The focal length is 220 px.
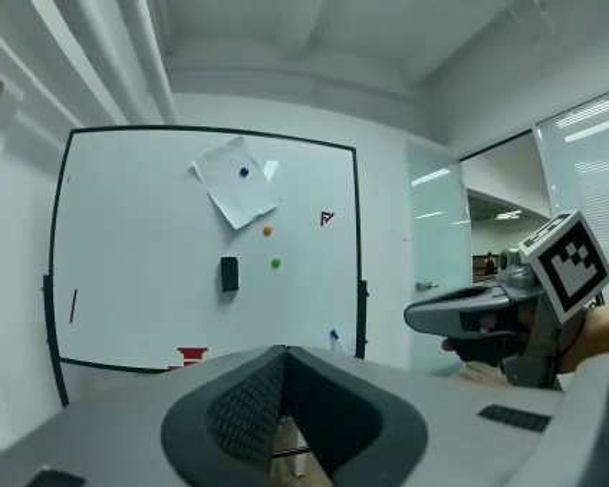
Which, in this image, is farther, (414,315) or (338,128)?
(338,128)

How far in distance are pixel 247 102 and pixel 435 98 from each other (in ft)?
7.62

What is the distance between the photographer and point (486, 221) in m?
2.76

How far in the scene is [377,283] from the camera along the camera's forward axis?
1.73 metres

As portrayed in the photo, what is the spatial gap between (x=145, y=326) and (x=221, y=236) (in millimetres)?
415

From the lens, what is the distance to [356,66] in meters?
2.08

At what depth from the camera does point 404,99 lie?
222.9cm

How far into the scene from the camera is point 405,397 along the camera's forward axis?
0.06 m

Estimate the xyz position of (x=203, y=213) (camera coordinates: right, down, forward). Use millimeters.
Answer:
(-347, -105, 695)

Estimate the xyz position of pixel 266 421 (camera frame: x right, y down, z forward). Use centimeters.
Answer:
(-1.6, 8.0, 8.1)

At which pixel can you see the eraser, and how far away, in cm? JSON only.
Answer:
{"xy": [230, 276], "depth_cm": 68.0}

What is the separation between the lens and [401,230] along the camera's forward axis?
186.3 centimetres

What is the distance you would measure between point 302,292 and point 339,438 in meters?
0.73

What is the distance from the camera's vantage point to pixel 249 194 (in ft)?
2.46

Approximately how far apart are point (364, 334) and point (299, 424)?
86.5cm

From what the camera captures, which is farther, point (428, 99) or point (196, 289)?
point (428, 99)

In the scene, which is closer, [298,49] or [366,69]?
[298,49]

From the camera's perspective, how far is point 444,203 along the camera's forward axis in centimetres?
208.2
